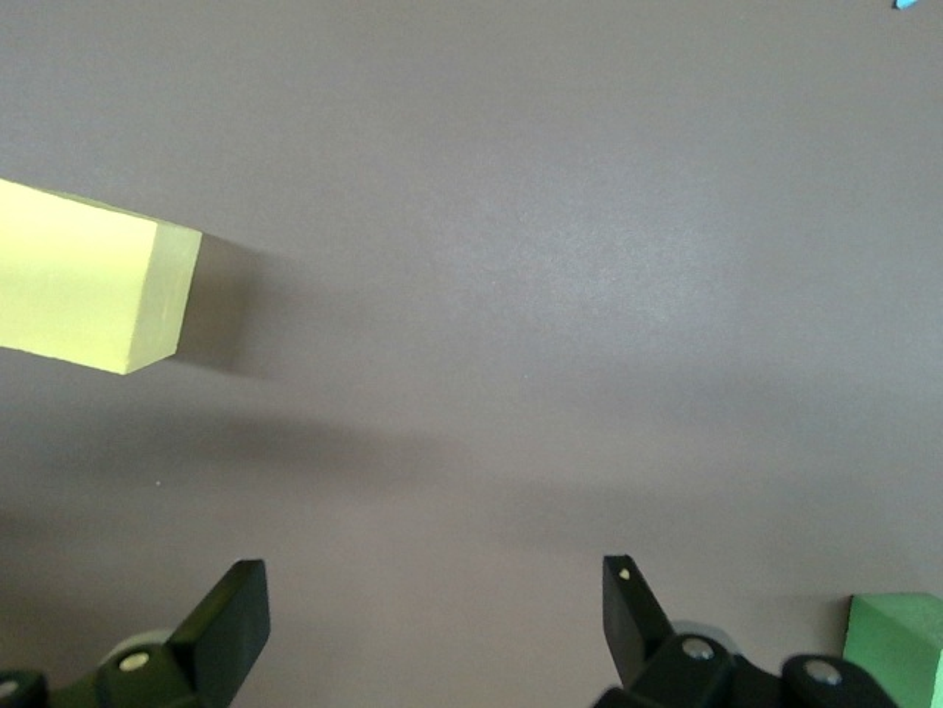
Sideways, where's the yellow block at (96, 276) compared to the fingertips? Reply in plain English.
The arm's lateral step to align the jaws with the yellow block at (96, 276) is 0.138 metres to the left.
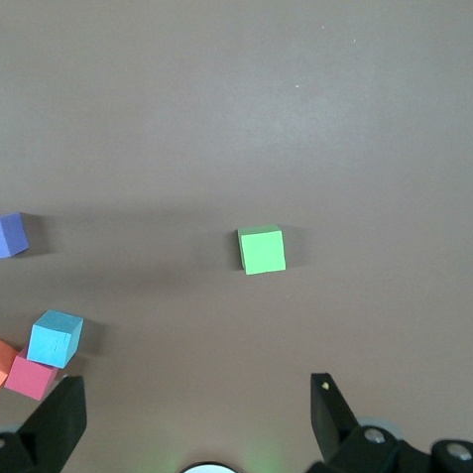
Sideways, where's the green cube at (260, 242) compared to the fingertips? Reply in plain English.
The arm's lateral step to align the jaws with the green cube at (260, 242) is 0.066 metres to the right.
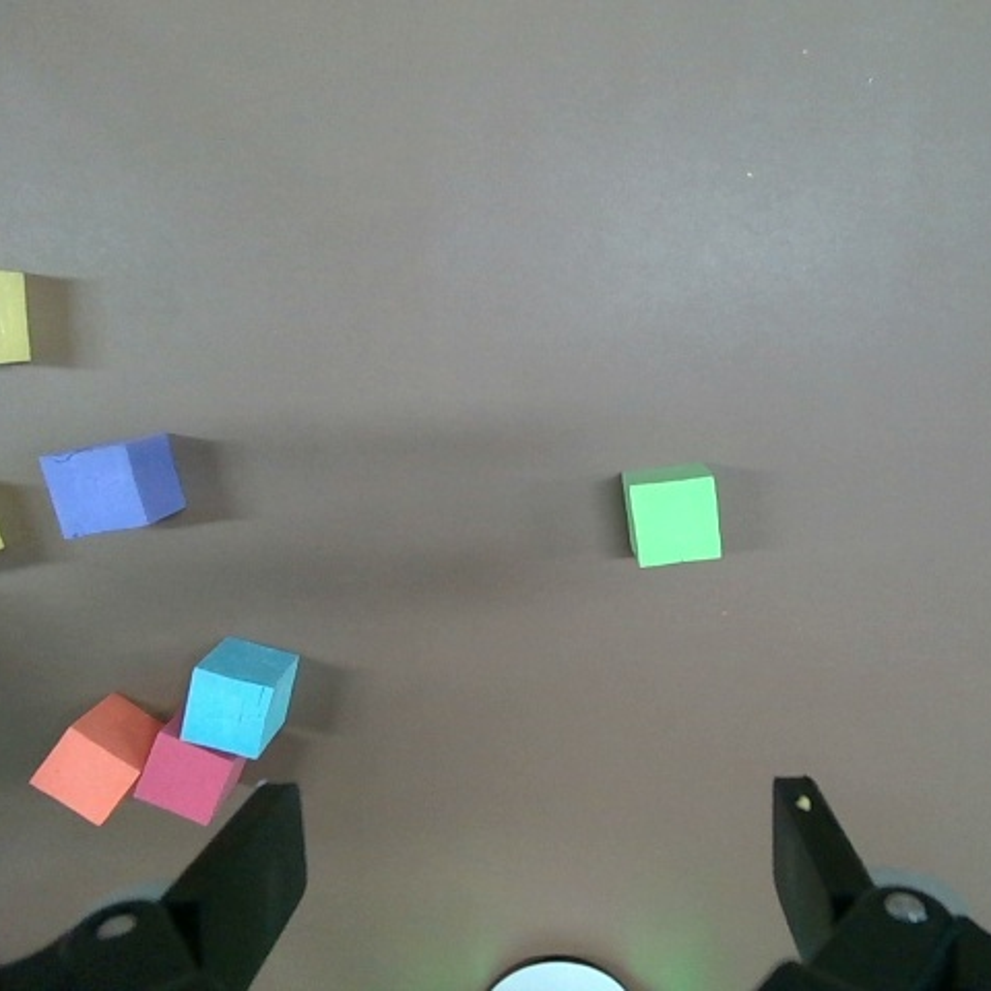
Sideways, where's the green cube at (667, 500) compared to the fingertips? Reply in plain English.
The arm's lateral step to align the jaws with the green cube at (667, 500) is 0.066 metres to the right.
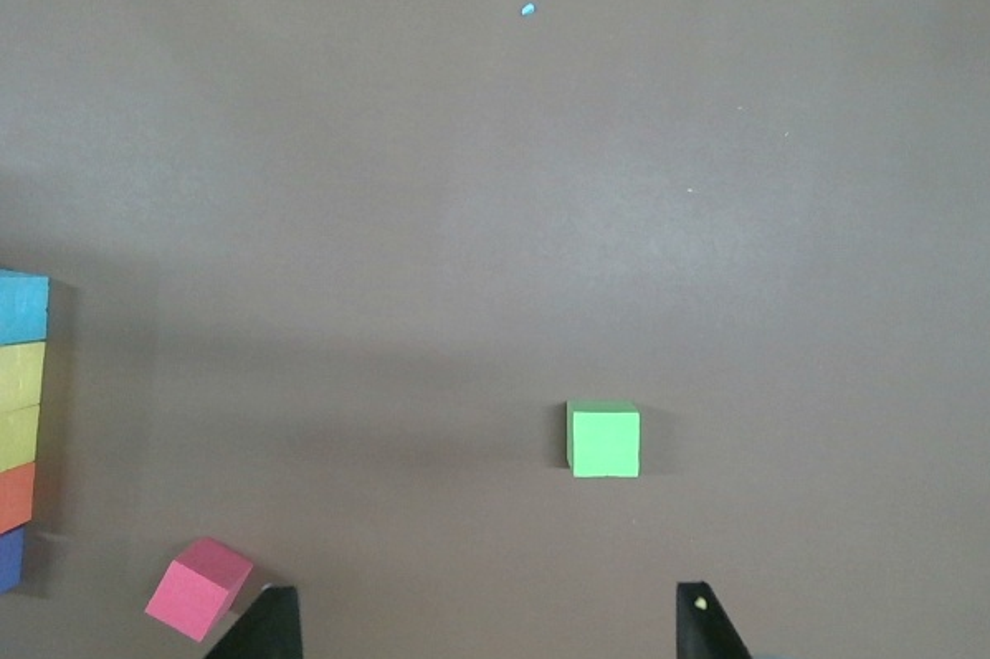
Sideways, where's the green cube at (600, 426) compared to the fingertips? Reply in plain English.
The arm's lateral step to align the jaws with the green cube at (600, 426) is 0.075 metres to the right.
